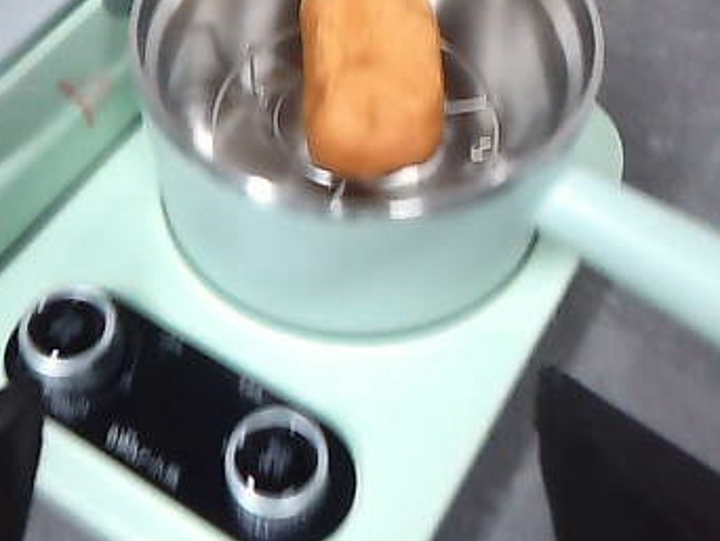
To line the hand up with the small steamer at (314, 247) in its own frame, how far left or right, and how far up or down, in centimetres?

It's 0.8 centimetres right and 5.5 centimetres down.

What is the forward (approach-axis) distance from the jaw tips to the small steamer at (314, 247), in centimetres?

Looks like 16.1 centimetres.

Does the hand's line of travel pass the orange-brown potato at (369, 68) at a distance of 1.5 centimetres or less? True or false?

false

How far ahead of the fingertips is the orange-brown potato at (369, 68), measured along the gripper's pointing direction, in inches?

7.8 inches forward.

